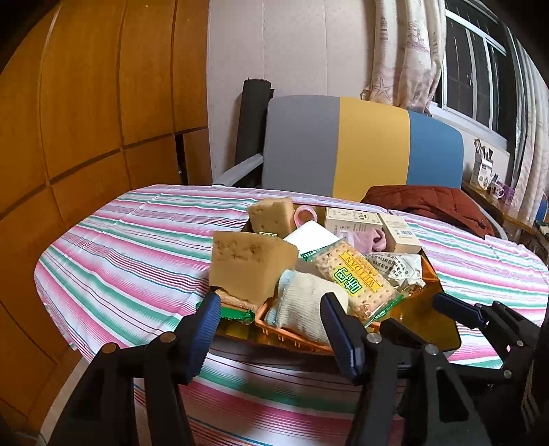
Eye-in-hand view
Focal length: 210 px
distance camera the striped counter at column 137, row 247
[A] 35.9 centimeters
[B] 20.4 centimeters
[C] 11.6 centimeters
=> [A] 35.9 centimeters
What's the range from the camera to the spot at column 392, row 111?
[A] 168.6 centimeters
[B] 79.3 centimeters
=> [B] 79.3 centimeters
How far away from the viewer does the spot at column 177, row 205 sit?
[A] 5.2 centimeters
[B] 52.2 centimeters
[C] 24.2 centimeters
[D] 11.2 centimeters
=> [B] 52.2 centimeters
distance camera the spot at column 135, row 130
[A] 72.3 centimeters
[B] 296.1 centimeters
[C] 146.3 centimeters
[D] 598.9 centimeters
=> [A] 72.3 centimeters
Depth to the spot at column 179, row 226, please.
[A] 390.2 centimeters
[B] 186.9 centimeters
[C] 42.9 centimeters
[D] 89.5 centimeters
=> [C] 42.9 centimeters
closer one? the spot at column 304, row 367 / the spot at column 94, row 188
[A] the spot at column 304, row 367
[B] the spot at column 94, row 188
=> [A] the spot at column 304, row 367
Where along the depth axis is the spot at column 114, row 318, counting from the camera?
[A] 21.6 centimeters
[B] 8.4 centimeters
[C] 13.5 centimeters
=> [A] 21.6 centimeters
The spot at column 94, row 188 to the striped counter at column 137, row 247, how far?
[A] 106.2 centimeters
[B] 52.2 centimeters
=> [B] 52.2 centimeters
